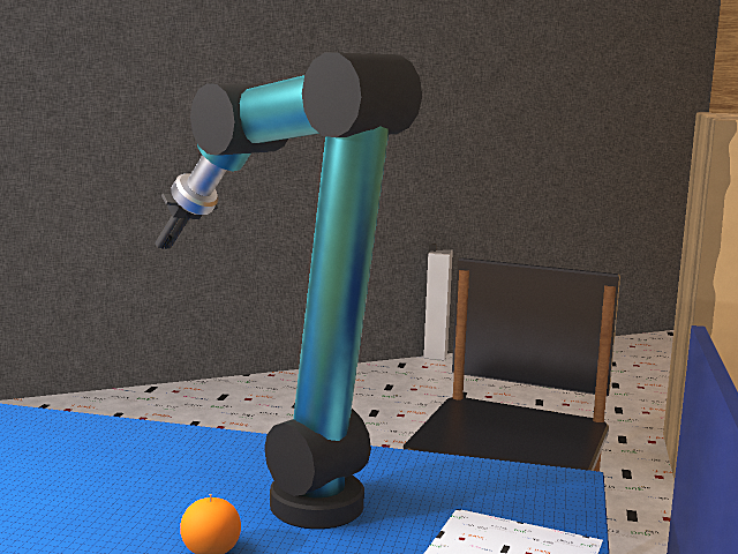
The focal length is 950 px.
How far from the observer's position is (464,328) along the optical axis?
2561 mm

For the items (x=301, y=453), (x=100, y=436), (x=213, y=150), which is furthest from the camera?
(x=100, y=436)

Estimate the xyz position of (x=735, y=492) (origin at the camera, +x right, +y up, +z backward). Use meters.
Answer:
(0.398, -0.234, -1.039)

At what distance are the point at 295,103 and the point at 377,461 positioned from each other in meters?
0.619

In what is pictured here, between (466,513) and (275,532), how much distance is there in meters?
0.281

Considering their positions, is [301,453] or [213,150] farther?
[213,150]

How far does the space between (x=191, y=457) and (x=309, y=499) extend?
29.3 centimetres

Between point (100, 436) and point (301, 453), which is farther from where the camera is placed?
point (100, 436)

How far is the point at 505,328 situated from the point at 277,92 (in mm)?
1393

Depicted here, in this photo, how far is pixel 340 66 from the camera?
3.749 ft

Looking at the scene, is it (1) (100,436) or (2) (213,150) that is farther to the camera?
(1) (100,436)

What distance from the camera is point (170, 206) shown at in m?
1.497

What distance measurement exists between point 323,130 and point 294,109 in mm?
90

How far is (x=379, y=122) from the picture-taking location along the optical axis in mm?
1177

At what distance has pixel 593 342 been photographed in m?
2.448

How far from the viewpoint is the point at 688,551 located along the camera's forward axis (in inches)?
52.21

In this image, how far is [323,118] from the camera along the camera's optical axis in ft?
3.856

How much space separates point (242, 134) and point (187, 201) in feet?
0.546

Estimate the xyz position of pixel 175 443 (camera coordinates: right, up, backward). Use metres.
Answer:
(-0.325, -0.280, -1.590)

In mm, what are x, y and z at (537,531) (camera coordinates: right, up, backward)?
(236, -355, -1331)

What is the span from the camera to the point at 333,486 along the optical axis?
133.8cm

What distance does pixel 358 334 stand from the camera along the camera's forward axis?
1282 mm

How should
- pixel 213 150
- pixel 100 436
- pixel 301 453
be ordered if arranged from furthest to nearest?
pixel 100 436
pixel 213 150
pixel 301 453
